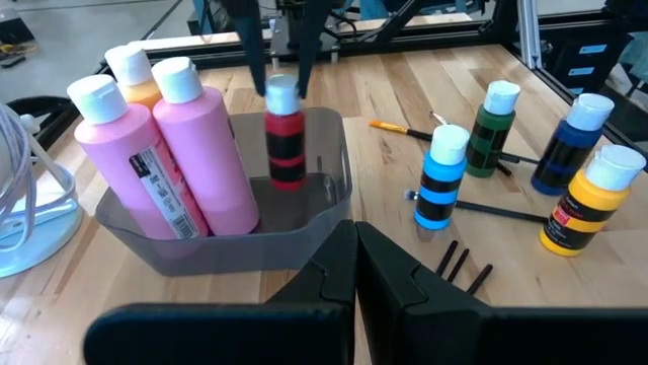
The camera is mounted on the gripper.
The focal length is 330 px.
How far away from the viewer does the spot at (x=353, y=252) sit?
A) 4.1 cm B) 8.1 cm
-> B
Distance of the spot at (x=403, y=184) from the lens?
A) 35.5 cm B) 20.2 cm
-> A
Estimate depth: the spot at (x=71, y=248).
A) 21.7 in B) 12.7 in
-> B
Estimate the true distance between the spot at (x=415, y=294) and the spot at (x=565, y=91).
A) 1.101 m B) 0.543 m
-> B
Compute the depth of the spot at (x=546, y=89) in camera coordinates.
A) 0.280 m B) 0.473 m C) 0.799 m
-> B
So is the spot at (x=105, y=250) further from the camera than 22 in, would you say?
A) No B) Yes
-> A
